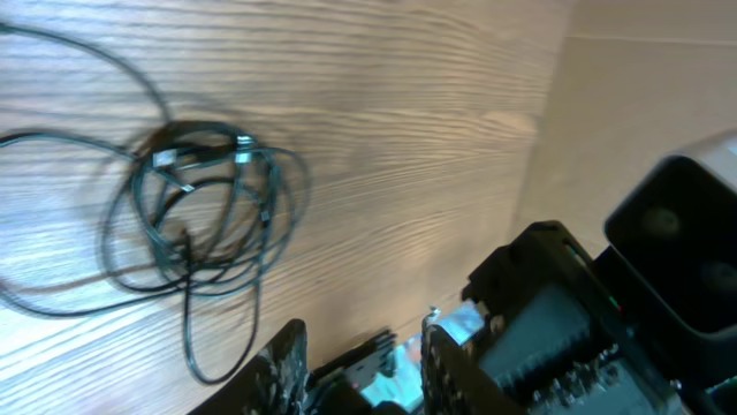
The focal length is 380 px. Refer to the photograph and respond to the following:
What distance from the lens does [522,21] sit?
610 mm

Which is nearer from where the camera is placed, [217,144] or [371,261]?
[217,144]

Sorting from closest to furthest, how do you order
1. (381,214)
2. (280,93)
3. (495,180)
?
(280,93)
(381,214)
(495,180)

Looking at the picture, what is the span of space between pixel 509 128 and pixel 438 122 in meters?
0.23

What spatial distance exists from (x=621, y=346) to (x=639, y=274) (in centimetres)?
2.4

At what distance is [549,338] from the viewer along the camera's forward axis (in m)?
0.12

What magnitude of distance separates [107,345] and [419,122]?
1.386 feet

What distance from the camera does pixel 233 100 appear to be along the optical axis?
1.054 ft

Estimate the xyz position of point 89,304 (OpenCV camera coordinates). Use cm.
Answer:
(-22.4, 7.7, 29.6)

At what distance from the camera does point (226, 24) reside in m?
0.30

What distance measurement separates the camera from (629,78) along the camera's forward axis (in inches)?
26.83

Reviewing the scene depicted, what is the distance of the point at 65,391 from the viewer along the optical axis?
1.002ft

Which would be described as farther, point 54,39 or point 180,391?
point 180,391

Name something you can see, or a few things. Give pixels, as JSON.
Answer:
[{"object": "cables", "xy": [197, 197]}]

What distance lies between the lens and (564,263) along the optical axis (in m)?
0.14

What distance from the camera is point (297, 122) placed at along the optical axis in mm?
375

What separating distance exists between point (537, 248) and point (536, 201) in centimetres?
75.9

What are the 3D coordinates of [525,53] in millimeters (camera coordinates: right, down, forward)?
(274, -272, 653)
